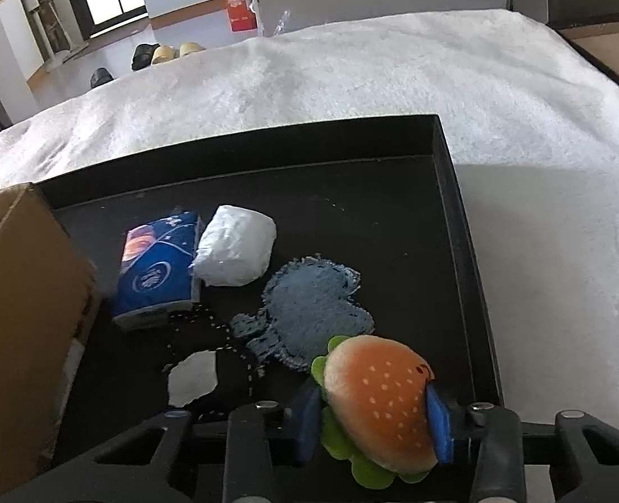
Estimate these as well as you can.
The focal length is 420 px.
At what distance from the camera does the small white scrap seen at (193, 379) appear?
Estimated at 16.5 cm.

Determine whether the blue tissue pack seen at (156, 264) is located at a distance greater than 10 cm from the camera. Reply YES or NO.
YES

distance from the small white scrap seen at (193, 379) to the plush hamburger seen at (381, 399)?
About 9.0 cm, straight-line.

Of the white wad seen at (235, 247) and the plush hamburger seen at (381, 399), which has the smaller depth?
Going with the plush hamburger.

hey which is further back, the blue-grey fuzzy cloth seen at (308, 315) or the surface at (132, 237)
The surface at (132, 237) is further away.

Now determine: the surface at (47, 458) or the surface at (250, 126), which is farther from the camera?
The surface at (250, 126) is farther.

